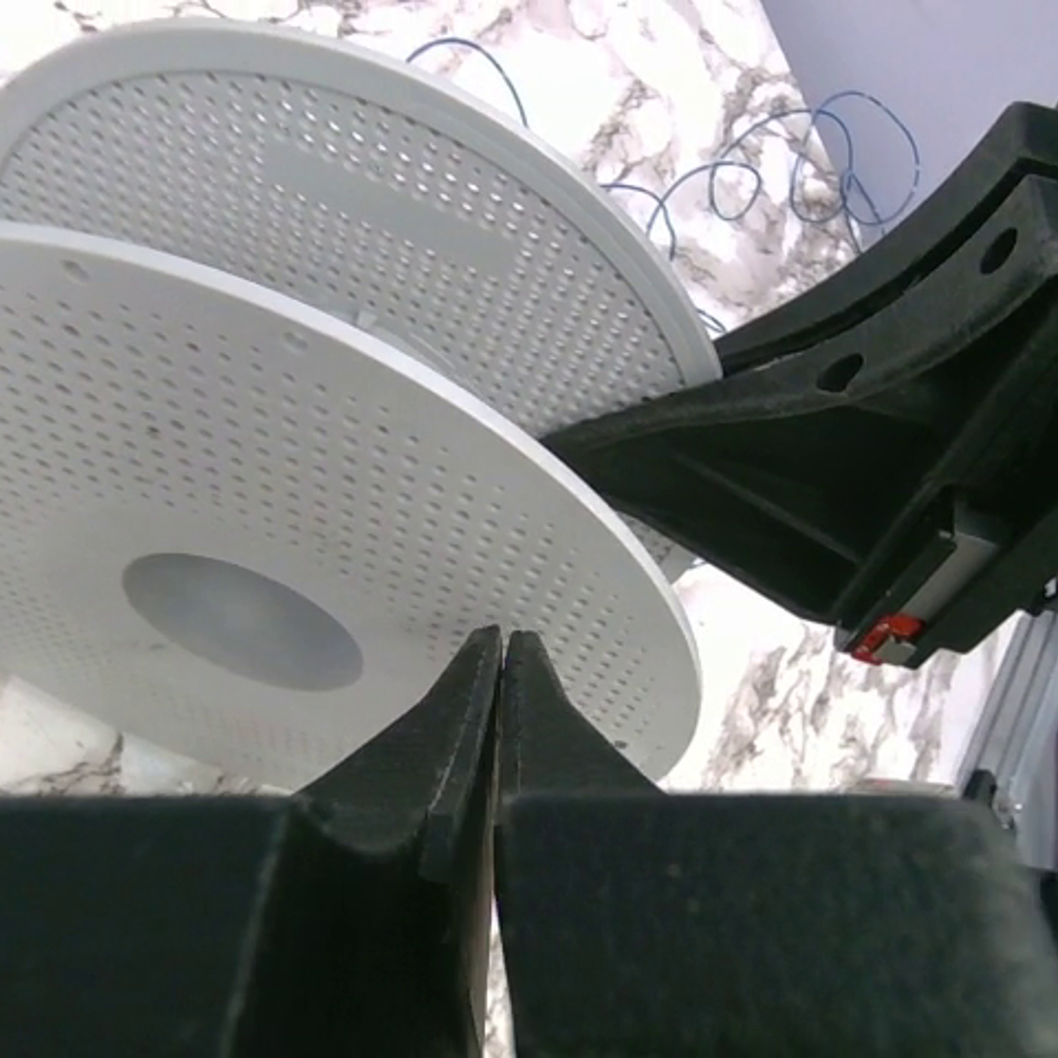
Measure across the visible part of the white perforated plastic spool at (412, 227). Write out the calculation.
Physical span ≈ 14.2 cm
Endpoints: (16, 77), (708, 340)
Apparent span = √((708 − 16)² + (340 − 77)²) = 740 px
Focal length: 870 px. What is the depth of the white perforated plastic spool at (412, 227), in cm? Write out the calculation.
Depth = focal length × physical span / apparent span = 870 × 14.2 / 740 = 16.7 cm
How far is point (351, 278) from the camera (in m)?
0.183
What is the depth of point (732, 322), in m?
0.520
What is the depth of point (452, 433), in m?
0.120
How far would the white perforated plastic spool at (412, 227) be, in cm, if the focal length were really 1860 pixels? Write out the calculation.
Depth = focal length × physical span / apparent span = 1860 × 14.2 / 740 = 35.7 cm
